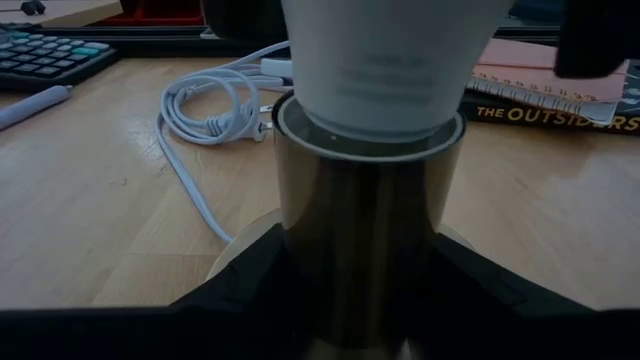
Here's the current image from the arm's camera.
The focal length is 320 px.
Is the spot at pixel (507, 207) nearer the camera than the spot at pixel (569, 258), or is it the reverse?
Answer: spot at pixel (569, 258)
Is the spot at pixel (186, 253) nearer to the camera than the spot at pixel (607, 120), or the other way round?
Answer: spot at pixel (186, 253)
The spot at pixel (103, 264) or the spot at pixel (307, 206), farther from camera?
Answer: spot at pixel (103, 264)
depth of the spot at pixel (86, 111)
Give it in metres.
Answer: 0.260
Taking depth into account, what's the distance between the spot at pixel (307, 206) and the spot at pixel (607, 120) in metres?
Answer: 0.248
